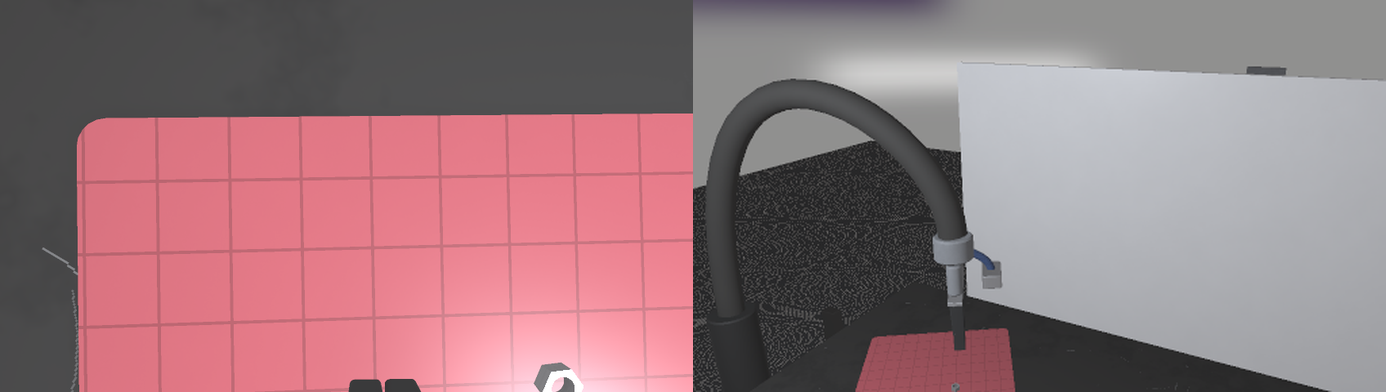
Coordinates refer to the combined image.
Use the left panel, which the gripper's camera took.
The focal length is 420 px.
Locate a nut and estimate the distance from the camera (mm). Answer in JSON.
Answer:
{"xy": [554, 372], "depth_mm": 147}

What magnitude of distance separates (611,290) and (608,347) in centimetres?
2.1

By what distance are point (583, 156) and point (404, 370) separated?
103mm

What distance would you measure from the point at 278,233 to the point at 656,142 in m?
0.145

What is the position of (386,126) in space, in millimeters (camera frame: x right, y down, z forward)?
(15, -25, 152)

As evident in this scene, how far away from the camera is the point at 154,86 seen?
0.494ft

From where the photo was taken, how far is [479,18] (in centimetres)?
15.7

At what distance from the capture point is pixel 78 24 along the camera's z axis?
0.491 ft

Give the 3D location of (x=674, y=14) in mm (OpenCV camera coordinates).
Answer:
(126, -70, 161)

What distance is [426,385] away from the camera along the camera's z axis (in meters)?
0.151

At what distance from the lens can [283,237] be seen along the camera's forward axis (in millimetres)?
149

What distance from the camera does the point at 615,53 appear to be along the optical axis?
0.160m

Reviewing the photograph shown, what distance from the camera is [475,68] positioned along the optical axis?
0.157m

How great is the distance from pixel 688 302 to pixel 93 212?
219 millimetres

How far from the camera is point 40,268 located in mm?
148
